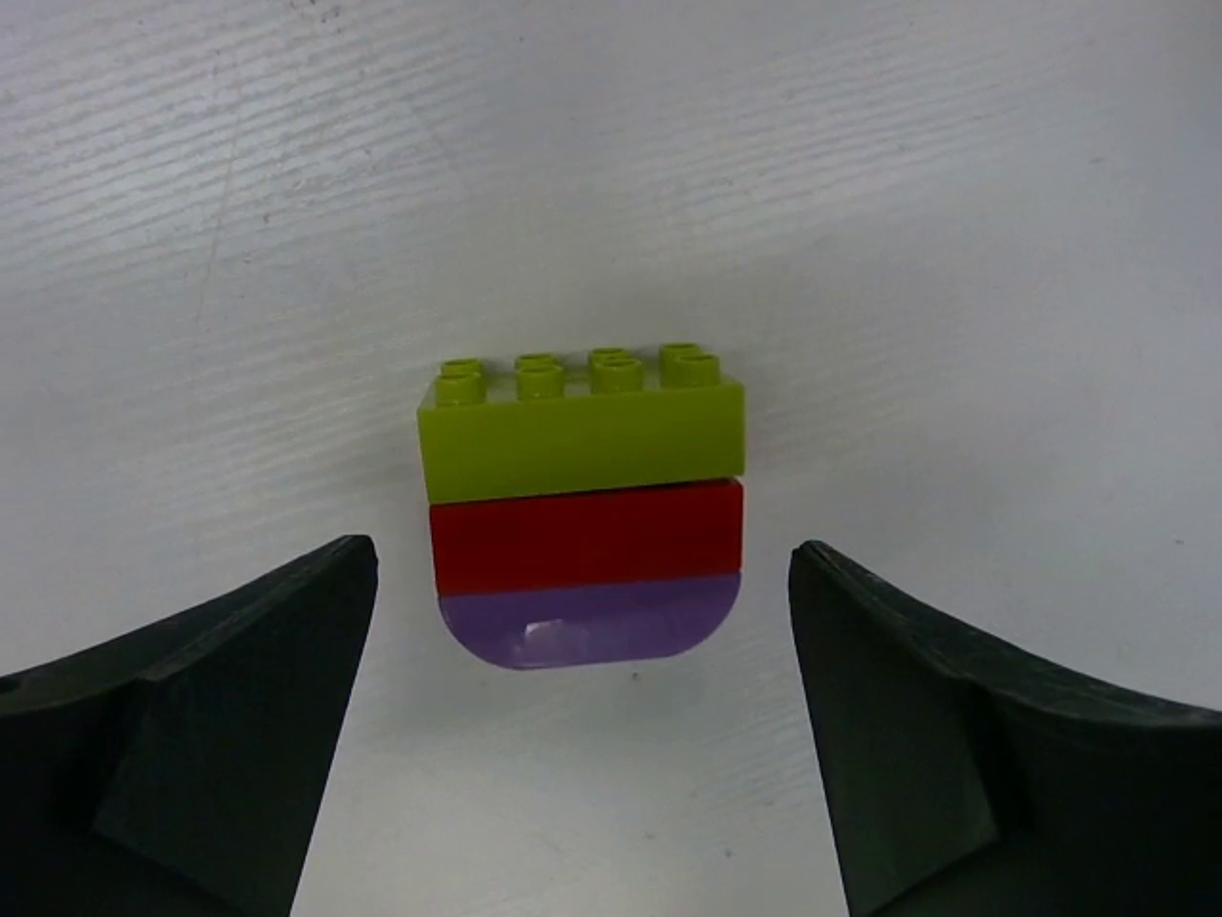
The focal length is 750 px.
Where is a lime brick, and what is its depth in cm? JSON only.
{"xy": [608, 419], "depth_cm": 14.5}
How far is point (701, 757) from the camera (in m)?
0.208
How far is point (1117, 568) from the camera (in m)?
0.207
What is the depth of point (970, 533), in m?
0.198
